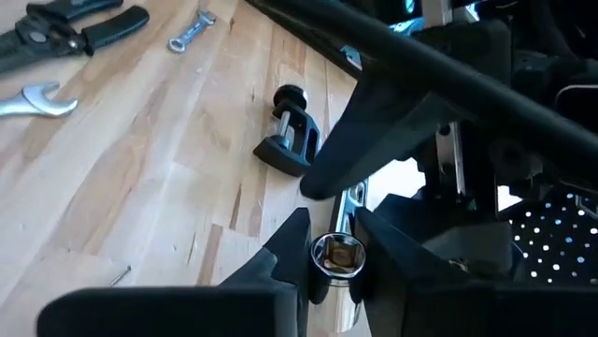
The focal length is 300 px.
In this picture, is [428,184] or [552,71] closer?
[552,71]

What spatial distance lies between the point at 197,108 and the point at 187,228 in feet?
0.42

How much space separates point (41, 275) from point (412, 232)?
0.632ft

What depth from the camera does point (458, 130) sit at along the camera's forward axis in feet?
0.44

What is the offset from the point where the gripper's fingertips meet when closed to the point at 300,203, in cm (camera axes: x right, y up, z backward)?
(-1.5, -1.7, -20.3)

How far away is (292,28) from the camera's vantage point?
51.5 centimetres

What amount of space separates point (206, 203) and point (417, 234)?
17.5 centimetres

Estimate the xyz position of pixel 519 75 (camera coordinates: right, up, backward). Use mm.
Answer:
(87, 38, -122)

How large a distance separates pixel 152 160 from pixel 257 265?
8.09 inches

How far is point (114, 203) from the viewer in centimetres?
20.3

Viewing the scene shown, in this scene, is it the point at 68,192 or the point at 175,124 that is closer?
the point at 68,192

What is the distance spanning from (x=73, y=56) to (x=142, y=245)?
0.17 m

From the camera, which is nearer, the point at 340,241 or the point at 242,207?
the point at 340,241

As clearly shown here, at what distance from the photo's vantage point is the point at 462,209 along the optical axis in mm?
136

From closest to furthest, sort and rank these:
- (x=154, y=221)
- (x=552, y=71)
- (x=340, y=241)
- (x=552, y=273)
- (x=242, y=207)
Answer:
(x=340, y=241), (x=552, y=71), (x=154, y=221), (x=242, y=207), (x=552, y=273)

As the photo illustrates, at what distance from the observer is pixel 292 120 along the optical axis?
1.136 feet

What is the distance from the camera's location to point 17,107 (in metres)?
0.20

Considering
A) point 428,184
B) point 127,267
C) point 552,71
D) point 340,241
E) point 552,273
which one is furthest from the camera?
point 552,273

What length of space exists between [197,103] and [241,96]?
62 mm

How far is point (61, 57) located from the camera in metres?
0.23

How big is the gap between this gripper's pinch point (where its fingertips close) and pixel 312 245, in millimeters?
26

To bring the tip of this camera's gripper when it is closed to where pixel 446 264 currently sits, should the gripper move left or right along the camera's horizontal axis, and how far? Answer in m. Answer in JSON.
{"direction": "right", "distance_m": 0.020}

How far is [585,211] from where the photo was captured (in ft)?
1.16

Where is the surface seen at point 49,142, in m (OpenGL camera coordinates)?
(-0.169, 0.017, -0.198)

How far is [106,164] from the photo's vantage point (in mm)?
214

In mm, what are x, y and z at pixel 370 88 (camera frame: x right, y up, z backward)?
(26, 32, -122)

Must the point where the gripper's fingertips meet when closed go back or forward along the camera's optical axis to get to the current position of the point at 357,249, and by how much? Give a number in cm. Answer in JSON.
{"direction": "back", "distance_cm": 2.3}
